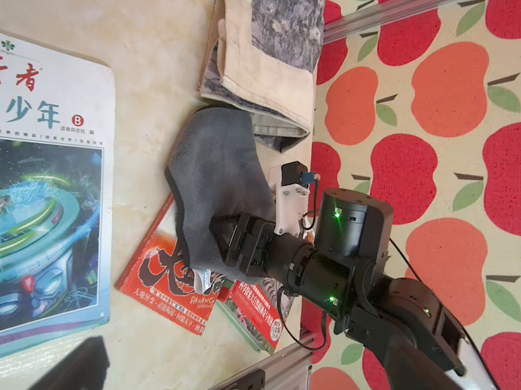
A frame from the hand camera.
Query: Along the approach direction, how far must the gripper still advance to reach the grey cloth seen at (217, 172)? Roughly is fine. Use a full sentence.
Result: Counting only the direction the gripper points, the grey cloth seen at (217, 172) is ahead of the jaw tips by 31 centimeters.
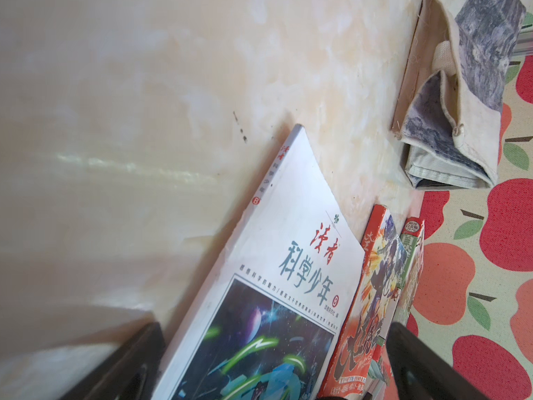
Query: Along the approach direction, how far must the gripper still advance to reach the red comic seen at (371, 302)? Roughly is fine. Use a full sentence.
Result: Counting only the direction the gripper points, the red comic seen at (371, 302) is ahead of the jaw tips by 14 centimeters.
